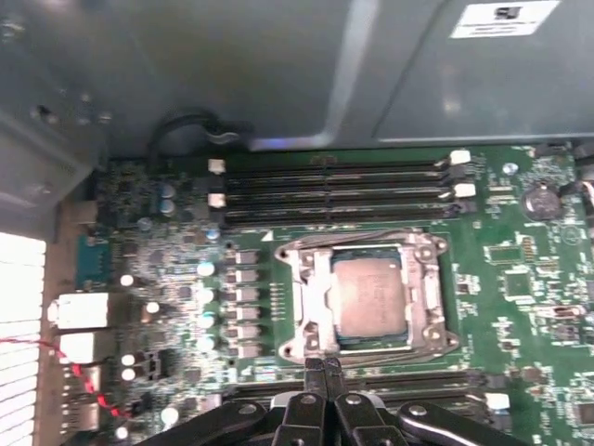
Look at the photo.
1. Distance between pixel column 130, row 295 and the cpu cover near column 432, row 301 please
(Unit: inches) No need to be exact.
About 7 in apart.
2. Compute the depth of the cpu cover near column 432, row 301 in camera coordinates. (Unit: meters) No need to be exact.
0.21 m from the camera.
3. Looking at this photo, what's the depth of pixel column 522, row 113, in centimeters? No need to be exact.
Approximately 20 cm.
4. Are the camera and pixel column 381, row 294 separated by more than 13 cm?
yes
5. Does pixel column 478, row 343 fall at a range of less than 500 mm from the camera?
yes
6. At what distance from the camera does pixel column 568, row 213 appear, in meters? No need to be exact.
0.23 m or so.
